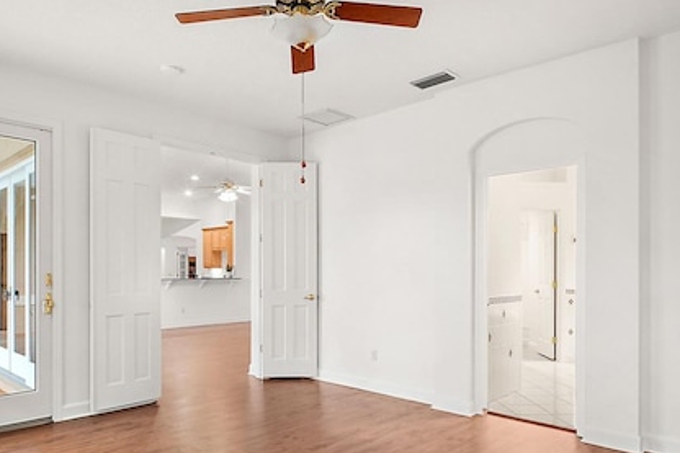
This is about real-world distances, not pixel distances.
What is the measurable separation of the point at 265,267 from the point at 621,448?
4.11 m

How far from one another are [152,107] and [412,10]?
137 inches

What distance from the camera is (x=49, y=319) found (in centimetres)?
447

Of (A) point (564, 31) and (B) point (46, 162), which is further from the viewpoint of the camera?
(B) point (46, 162)

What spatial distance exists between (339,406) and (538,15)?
12.3 feet

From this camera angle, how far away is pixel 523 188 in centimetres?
657

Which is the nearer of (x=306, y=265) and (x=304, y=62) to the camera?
(x=304, y=62)

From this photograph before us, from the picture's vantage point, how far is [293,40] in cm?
299

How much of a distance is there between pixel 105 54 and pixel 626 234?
4314mm

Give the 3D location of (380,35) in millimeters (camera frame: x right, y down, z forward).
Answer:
(299, -1391, 3754)

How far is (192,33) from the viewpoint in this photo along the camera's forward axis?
12.4 feet

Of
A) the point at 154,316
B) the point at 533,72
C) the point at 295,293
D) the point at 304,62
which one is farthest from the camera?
the point at 295,293

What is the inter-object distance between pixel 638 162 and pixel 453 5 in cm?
179

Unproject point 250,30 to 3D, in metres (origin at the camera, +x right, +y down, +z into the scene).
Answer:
(-0.64, -1.40, 3.72)

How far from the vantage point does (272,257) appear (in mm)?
6102

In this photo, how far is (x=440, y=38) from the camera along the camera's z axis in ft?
12.5

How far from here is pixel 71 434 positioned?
4.06 metres

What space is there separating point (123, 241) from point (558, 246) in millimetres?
5809

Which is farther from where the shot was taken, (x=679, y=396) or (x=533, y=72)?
(x=533, y=72)

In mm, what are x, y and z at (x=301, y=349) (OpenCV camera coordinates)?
(-474, 1537, 6097)

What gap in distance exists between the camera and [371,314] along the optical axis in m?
5.59

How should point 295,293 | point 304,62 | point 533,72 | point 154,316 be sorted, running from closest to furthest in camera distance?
point 304,62 → point 533,72 → point 154,316 → point 295,293

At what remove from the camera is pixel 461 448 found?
11.9 ft
